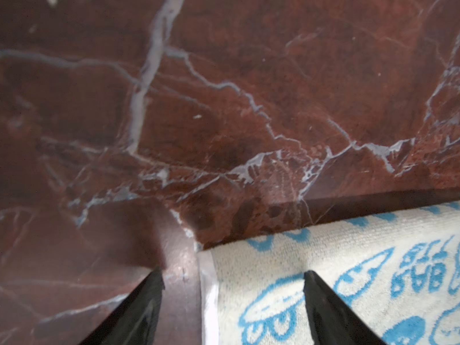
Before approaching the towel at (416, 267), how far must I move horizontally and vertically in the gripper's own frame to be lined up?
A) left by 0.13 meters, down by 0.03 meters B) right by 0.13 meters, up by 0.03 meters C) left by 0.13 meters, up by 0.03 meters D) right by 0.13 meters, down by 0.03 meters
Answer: D
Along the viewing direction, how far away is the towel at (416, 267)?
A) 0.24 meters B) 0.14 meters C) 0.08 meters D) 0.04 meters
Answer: B
